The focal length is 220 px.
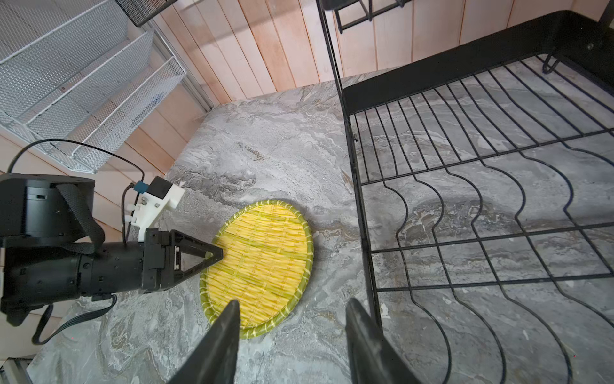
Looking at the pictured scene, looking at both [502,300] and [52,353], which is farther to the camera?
[52,353]

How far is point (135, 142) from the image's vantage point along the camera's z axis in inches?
23.51

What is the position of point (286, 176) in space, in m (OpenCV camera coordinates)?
(-0.011, -0.021, 0.397)

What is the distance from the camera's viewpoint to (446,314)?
20.3 cm

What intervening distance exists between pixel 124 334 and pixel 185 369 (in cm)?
41.6

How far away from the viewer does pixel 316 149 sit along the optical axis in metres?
0.40

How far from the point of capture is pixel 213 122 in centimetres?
65.2

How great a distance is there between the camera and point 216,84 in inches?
27.08

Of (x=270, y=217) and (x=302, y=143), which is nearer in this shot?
(x=270, y=217)

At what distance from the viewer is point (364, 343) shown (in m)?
0.07

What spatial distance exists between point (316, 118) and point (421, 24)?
9.72 inches

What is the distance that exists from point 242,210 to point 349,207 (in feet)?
0.57

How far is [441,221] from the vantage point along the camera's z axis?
0.25 metres

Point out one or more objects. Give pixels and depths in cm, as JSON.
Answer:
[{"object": "plate", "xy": [262, 266], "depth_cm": 30.5}]

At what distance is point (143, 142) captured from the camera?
0.61m

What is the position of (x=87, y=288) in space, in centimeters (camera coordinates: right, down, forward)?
(-21.8, 10.0, 22.9)

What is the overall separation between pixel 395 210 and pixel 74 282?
1.210 feet

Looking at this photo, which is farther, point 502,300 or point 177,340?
point 177,340
